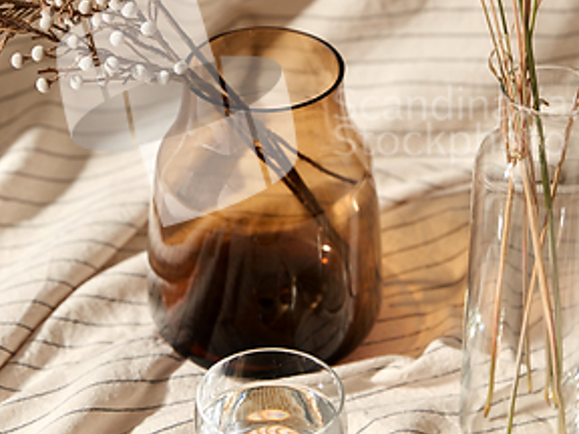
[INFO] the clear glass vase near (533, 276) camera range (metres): 0.799
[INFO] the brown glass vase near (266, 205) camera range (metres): 0.851
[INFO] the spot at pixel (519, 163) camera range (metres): 0.778
